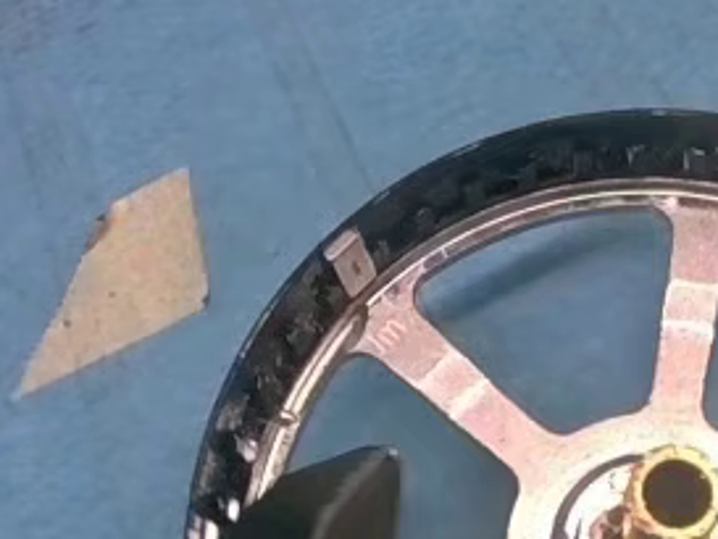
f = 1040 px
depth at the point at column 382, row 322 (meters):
0.132
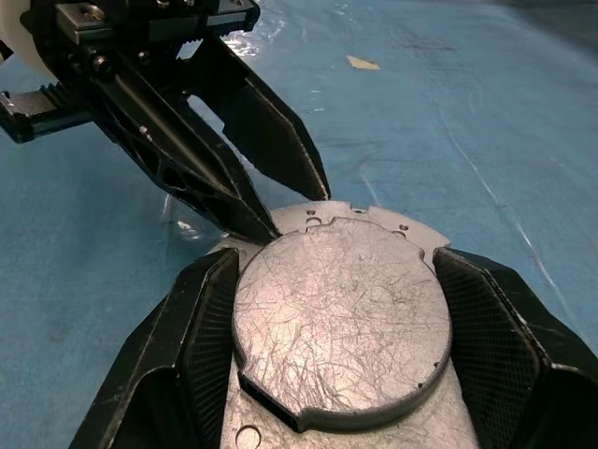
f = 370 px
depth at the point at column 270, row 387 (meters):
0.069
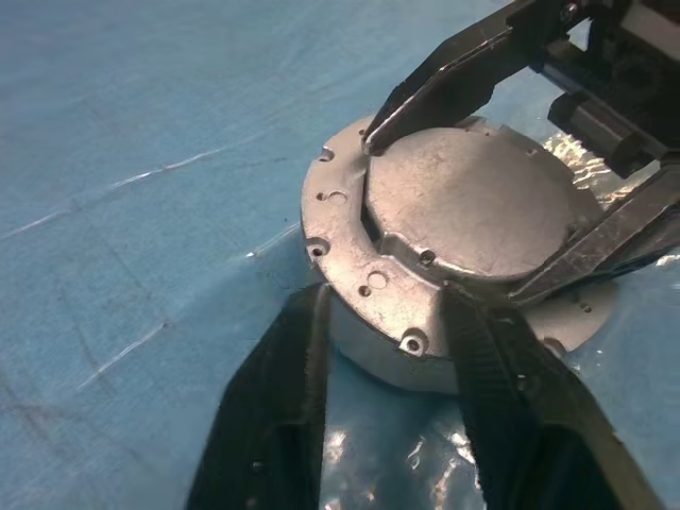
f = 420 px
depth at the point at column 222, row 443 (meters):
0.064
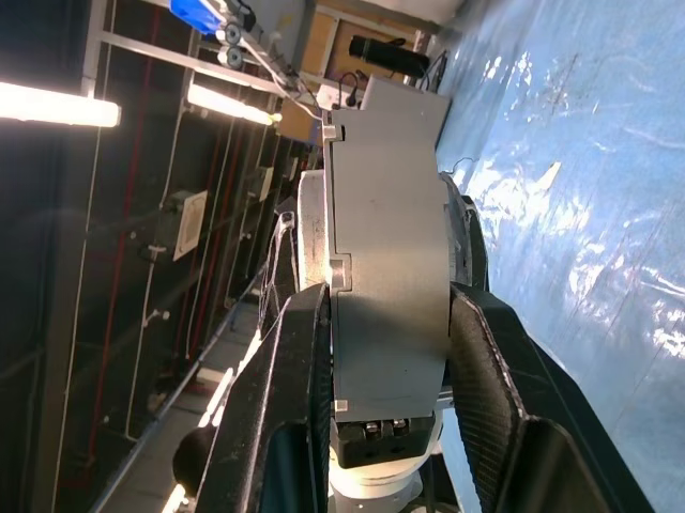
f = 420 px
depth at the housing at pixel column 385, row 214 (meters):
0.095
